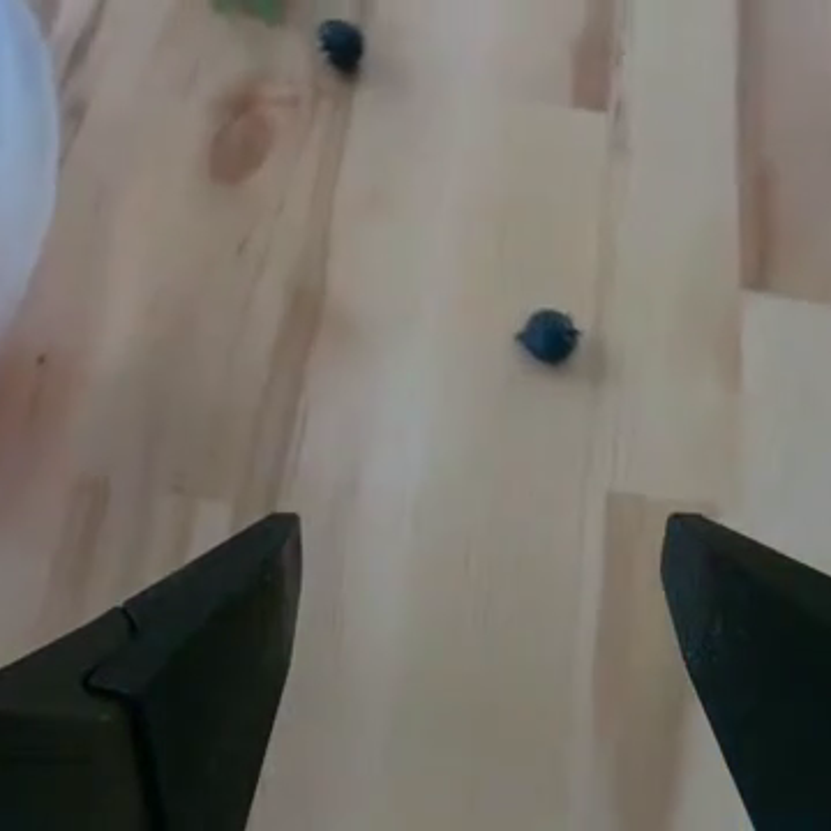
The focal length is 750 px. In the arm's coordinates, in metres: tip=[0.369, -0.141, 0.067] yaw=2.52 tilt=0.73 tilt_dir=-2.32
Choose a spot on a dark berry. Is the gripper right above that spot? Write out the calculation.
Dark berry: pixel (545, 338)
Where the gripper would land: (434, 622)
Error right in the picture ≈ 0.030 m
Error up in the picture ≈ 0.075 m
Picture right, in the arm's axes = (cos(yaw), sin(yaw)) = (cos(2.52), sin(2.52)) = (-0.813, 0.582)
Picture up, in the arm's axes = (-sin(yaw), cos(yaw)) = (-0.582, -0.813)
Move = error right × picture right + error up × picture up = 0.030 × (-0.813, 0.582) + 0.075 × (-0.582, -0.813) = (-0.068, -0.044) m
Goal = tip + move = (0.369, -0.141) + (-0.068, -0.044) = (0.301, -0.185) m
Distance to move = √((-0.068)² + (-0.044)²) = 0.081 m
Lined up (within 0.02 m)? 0.081 ≥ 0.02, so no
